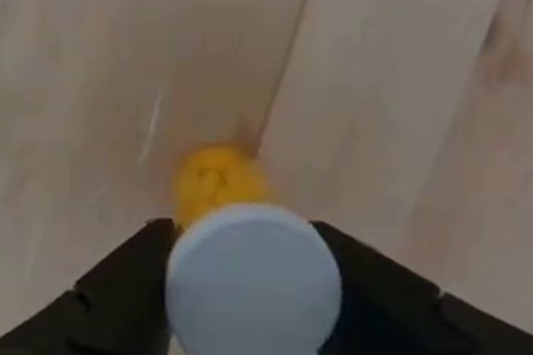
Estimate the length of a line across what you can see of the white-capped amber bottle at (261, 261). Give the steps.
True size ≈ 2.4 cm
Edges: (172, 253), (338, 268)
Size in pixels = √((338 - 172)² + (268 - 253)²) = 167 px
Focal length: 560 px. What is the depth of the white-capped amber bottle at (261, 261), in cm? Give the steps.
Depth = focal length × true size / size in pixels = 560 × 2.4 / 167 = 8.0 cm
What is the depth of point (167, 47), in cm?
14.1
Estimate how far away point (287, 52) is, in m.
0.14
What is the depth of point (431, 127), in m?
0.15
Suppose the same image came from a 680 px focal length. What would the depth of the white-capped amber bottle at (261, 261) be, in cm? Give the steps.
Depth = focal length × true size / size in pixels = 680 × 2.4 / 167 = 9.8 cm
